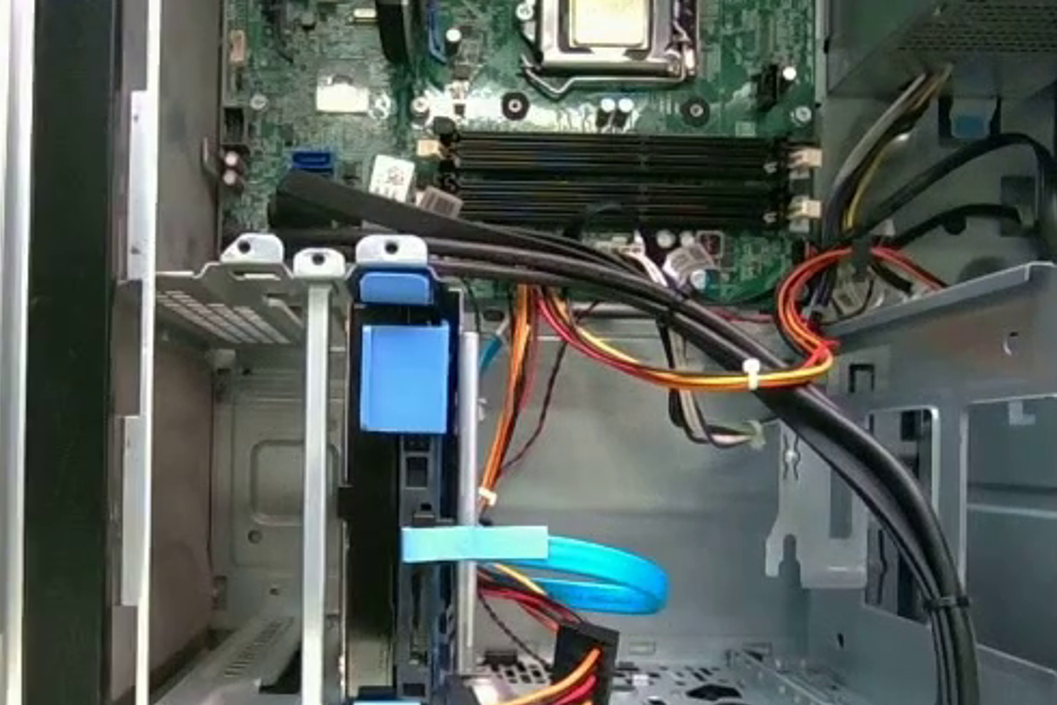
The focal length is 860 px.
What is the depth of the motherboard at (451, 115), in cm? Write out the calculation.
Actual size ≈ 24.2 cm
Edges: (225, 115), (816, 115)
Apparent size = 816 − 225 = 591 px
Distance from the camera = focal length × actual size / apparent size = 860 × 24.2 / 591 = 35.2 cm
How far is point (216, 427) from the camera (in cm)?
36.1
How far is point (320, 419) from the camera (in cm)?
21.1
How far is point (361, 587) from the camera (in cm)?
21.4
